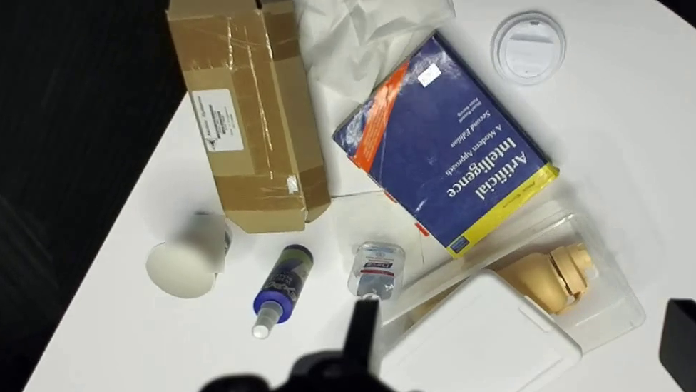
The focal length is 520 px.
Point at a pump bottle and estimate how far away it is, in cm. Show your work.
Location: (377, 270)
Edge pixels: (352, 267), (402, 274)
Apparent span = sqrt((402 - 352)^2 + (274 - 267)^2) = 50 px
Actual span: about 7.0 cm
Distance = focal length * actual span / apparent span = 520 * 7.0 / 50 = 72.8 cm
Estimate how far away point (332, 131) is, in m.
0.713
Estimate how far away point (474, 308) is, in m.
0.695
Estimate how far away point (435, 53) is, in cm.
63.6
